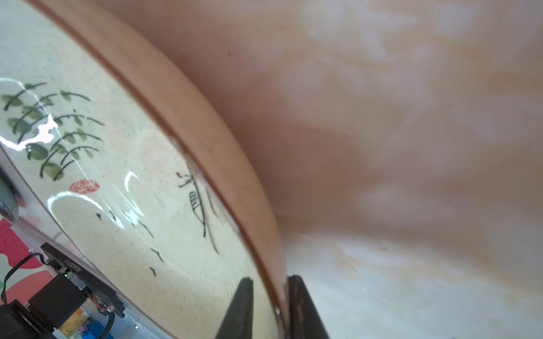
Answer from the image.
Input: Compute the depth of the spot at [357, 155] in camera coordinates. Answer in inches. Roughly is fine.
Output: 3 in
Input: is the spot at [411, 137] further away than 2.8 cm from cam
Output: yes
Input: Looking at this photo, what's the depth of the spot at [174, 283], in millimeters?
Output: 166 mm
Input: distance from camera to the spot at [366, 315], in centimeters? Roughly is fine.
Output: 12 cm
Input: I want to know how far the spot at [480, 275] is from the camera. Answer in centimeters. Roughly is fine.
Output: 8 cm
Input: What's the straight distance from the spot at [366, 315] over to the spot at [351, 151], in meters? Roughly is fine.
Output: 0.08 m
